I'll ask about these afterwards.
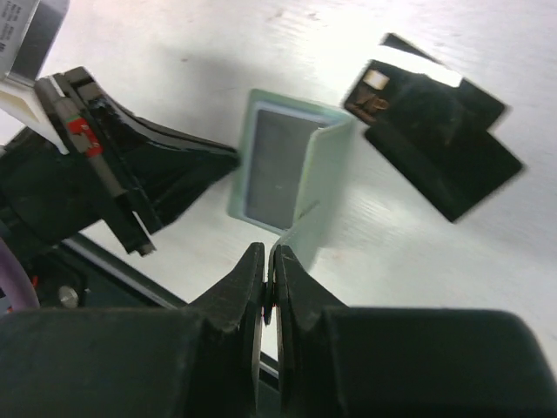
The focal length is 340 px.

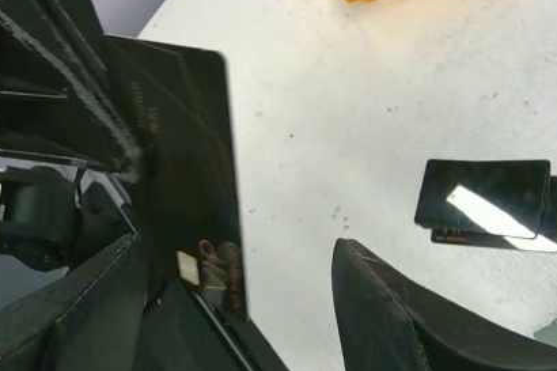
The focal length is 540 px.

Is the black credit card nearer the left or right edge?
right
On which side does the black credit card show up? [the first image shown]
right
